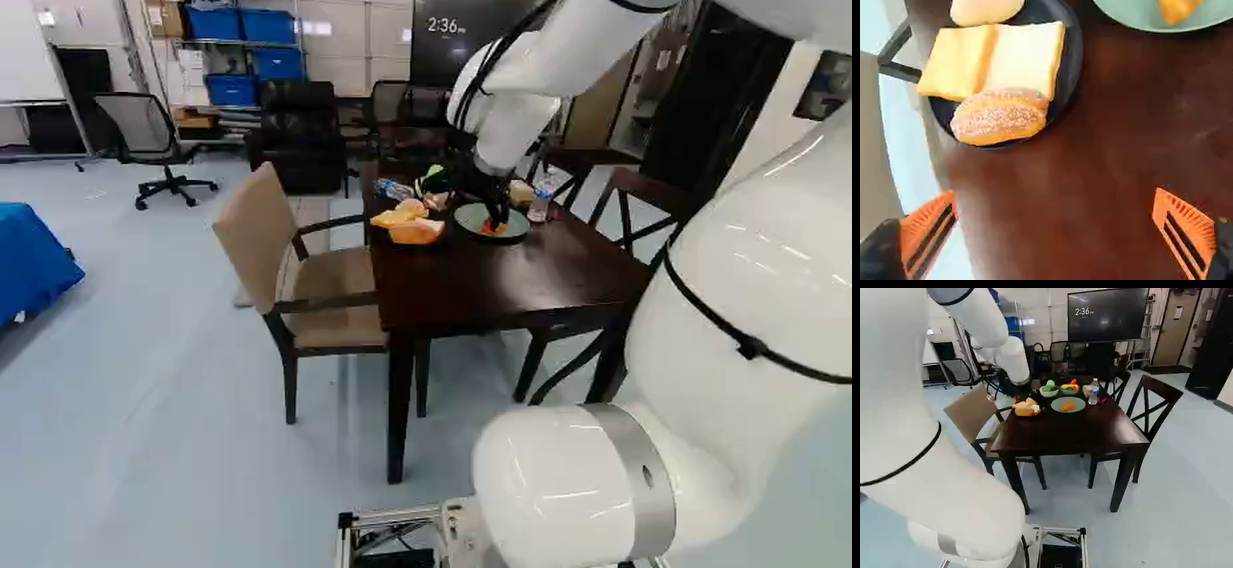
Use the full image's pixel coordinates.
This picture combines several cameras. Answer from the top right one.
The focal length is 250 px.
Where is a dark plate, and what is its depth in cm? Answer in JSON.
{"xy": [1072, 57], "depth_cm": 33.7}
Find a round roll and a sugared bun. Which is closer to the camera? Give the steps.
Round roll: at (987, 0), depth: about 34.9 cm
Sugared bun: at (1001, 119), depth: about 28.7 cm
Compare the depths: 28.7 < 34.9
Answer: sugared bun
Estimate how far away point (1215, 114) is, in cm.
28.2
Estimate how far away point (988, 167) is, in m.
0.36
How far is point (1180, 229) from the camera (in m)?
0.14
